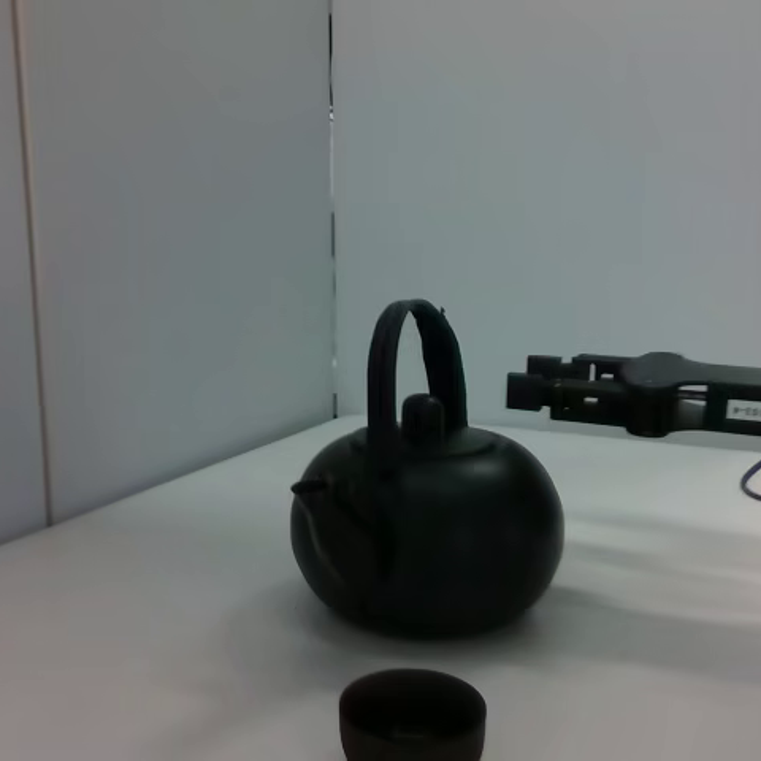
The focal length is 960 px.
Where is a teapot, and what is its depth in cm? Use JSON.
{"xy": [428, 523], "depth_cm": 42.6}
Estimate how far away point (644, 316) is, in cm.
84.5
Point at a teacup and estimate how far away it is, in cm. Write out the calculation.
Position in the image: (413, 714)
Endpoints: (340, 715), (485, 715)
Span in pixels = 485 - 340 = 145 px
Physical span: about 5.0 cm
Depth = focal length * physical span / span in pixels = 960 * 5.0 / 145 = 33.1 cm
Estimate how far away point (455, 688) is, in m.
0.353
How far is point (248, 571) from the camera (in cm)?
55.0
